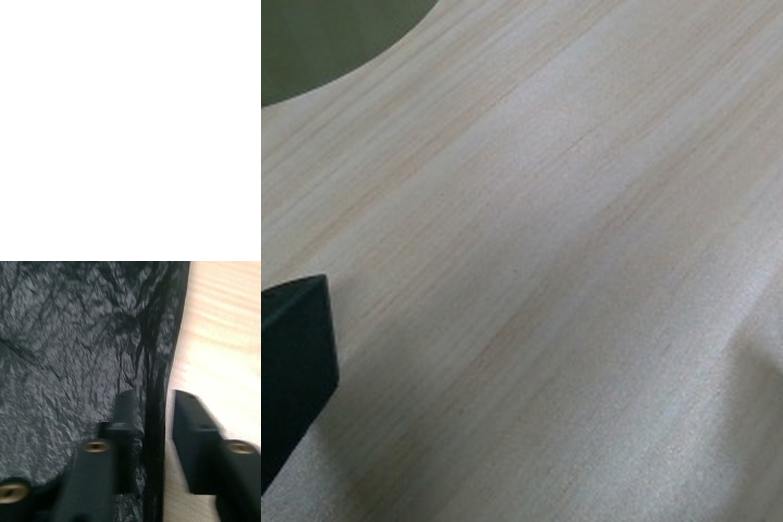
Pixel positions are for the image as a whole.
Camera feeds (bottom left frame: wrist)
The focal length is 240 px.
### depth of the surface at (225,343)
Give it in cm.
14.7 cm

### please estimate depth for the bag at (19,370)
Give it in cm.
14.3 cm

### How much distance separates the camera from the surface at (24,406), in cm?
13.0 cm

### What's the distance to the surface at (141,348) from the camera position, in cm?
14.3 cm

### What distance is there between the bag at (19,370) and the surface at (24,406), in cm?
2.6 cm

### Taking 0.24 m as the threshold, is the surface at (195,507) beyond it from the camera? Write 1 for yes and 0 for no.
0

